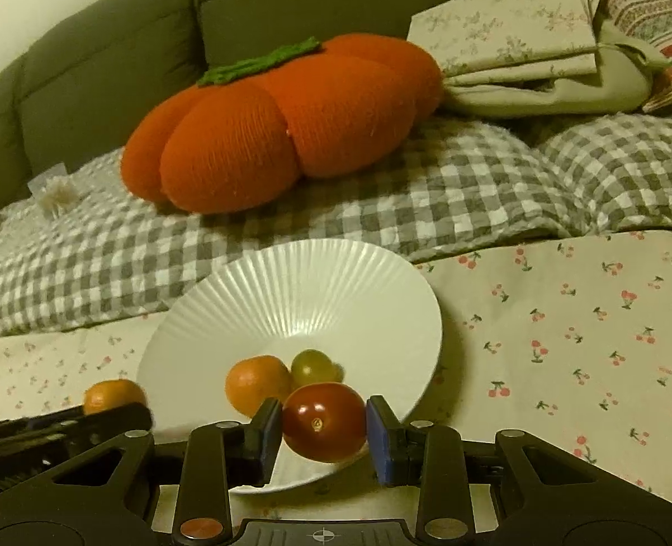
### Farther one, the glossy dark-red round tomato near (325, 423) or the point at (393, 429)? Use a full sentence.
Of the glossy dark-red round tomato near (325, 423) and the point at (393, 429), the one sitting further away is the glossy dark-red round tomato near (325, 423).

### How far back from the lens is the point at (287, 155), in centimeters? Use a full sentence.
The range from the camera to the point at (287, 155) is 33.1 centimeters.

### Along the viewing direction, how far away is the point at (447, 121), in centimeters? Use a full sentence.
The z-distance from the camera to the point at (447, 121) is 46.1 centimeters.

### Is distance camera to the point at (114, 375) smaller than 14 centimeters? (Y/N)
N

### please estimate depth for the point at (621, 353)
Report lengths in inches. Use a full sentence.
In this image, the depth of the point at (621, 353) is roughly 8.8 inches.

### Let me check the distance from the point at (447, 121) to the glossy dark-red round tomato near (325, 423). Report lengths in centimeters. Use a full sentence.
Measured in 3D, the distance from the point at (447, 121) to the glossy dark-red round tomato near (325, 423) is 42.5 centimeters.

